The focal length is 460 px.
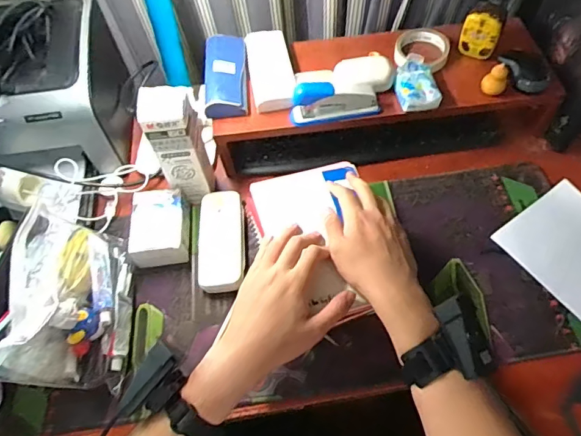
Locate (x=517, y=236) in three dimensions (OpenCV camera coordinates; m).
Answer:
(0.324, 0.026, 0.633)

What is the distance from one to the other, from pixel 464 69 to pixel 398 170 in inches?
7.28

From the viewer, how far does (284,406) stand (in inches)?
21.86

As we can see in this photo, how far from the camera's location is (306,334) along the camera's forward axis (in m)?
0.476

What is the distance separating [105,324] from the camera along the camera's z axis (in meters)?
0.560

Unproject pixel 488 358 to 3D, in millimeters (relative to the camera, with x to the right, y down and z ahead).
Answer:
(185, 131, 416)

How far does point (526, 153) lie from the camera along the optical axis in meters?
0.720

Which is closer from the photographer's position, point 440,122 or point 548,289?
point 548,289

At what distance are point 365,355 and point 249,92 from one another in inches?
16.51

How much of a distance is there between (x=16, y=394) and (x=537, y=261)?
69.7cm

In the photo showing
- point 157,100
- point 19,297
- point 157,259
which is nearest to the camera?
point 19,297

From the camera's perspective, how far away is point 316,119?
26.27 inches

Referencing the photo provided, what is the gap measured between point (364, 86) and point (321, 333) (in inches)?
14.25

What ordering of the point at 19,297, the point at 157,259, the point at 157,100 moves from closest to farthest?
1. the point at 19,297
2. the point at 157,100
3. the point at 157,259

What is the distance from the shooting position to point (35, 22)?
0.658 m

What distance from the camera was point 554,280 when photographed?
1.953ft

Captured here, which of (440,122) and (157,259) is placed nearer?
(157,259)

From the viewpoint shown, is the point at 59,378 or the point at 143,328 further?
the point at 143,328

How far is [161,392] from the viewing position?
0.463 m

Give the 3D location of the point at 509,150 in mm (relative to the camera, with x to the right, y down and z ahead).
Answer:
(359, -110, 727)

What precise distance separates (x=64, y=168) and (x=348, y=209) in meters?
0.429

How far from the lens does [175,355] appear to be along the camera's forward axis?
46.8 centimetres

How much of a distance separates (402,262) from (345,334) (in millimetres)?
150
